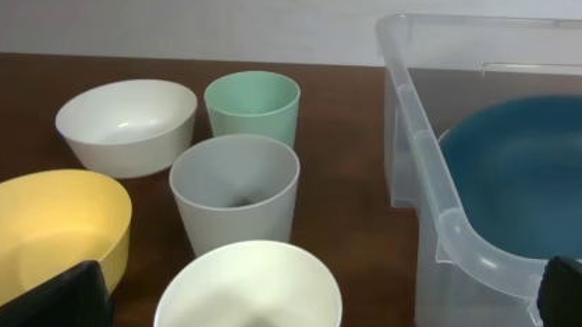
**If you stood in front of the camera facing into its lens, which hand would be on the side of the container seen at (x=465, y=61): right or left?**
Left.

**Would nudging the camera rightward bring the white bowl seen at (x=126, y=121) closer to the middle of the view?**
No.

